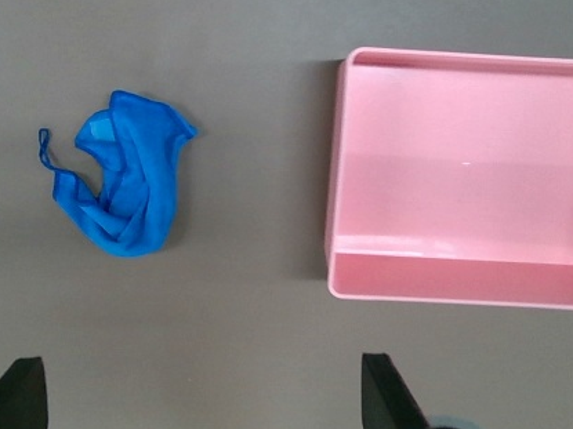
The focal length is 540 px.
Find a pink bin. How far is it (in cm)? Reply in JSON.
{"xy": [507, 181], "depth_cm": 59.3}
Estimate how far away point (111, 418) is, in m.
0.671
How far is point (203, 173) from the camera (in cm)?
60.6
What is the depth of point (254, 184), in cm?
60.6
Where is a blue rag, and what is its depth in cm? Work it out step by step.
Location: (136, 137)
Edge pixels: (90, 237), (127, 93)
Size in pixels = √((127 − 90)² + (237 − 93)²) = 149 px
Physical size ≈ 16.6 cm
Distance = focal length × physical size / size in pixels = 540 × 16.6 / 149 = 60.2 cm
